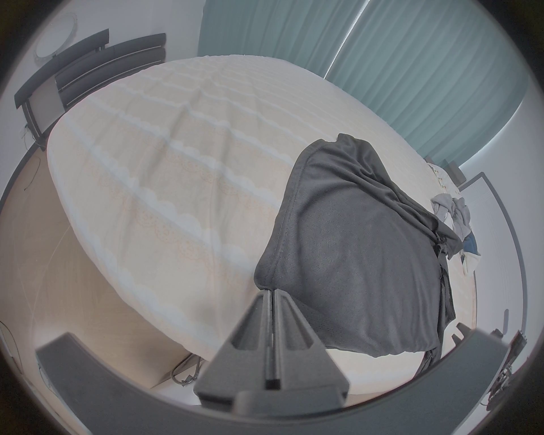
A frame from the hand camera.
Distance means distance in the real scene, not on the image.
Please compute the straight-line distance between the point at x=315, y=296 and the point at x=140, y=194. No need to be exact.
That's roughly 20 cm.

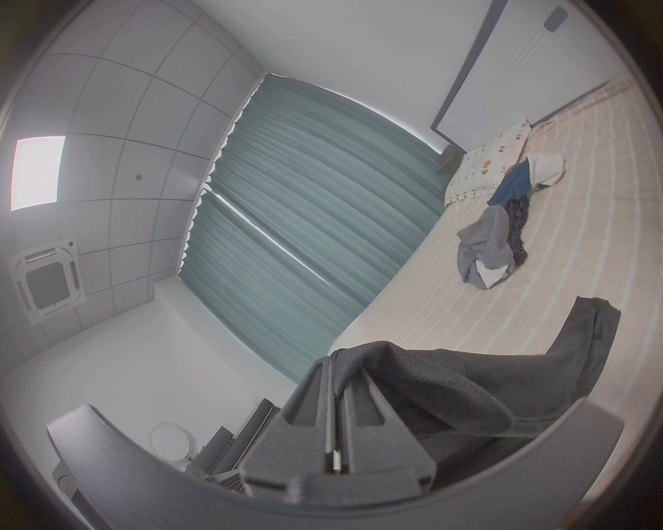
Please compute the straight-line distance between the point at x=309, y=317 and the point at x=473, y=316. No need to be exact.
That's roughly 183 cm.

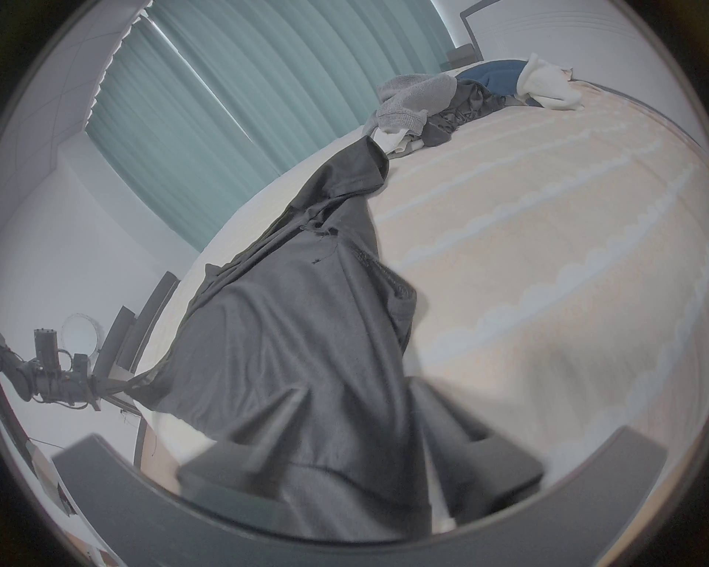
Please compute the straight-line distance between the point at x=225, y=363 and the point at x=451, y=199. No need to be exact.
That's roughly 30 cm.

